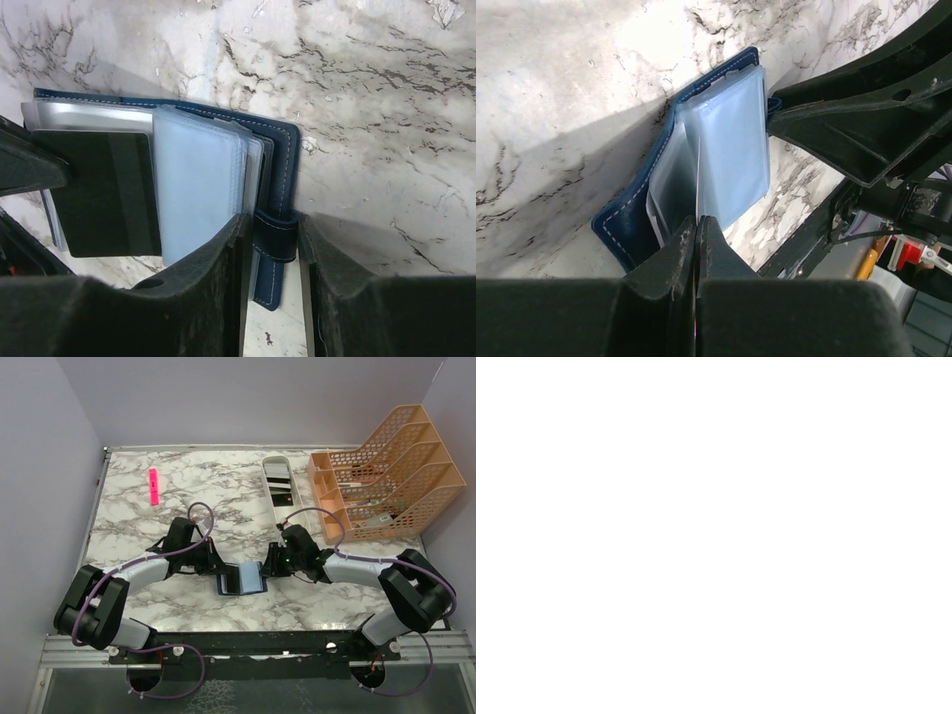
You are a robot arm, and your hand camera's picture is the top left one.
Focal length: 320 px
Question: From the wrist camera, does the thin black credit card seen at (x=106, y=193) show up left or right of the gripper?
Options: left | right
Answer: left

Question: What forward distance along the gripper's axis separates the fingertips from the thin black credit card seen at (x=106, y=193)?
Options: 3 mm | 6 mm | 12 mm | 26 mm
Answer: 26 mm

